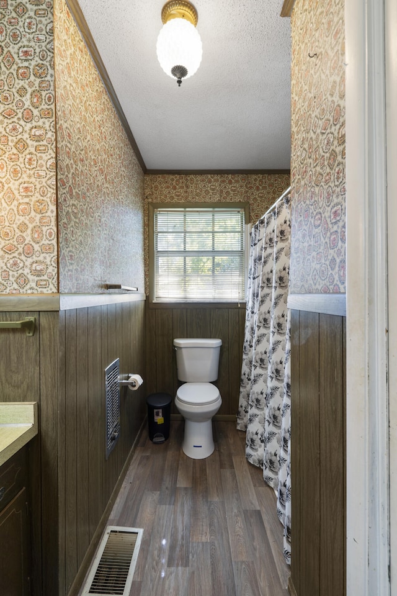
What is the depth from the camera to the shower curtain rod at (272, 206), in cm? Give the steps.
Opposite edges: (291, 187), (258, 220)
Real size across the line of sight: about 31.1 cm
Apparent size = sqrt((291 - 258)^2 + (220 - 187)^2) = 47 px
Focal length: about 280 px
Distance from the camera = focal length * real size / apparent size = 280 * 31.1 / 47 = 185.3 cm
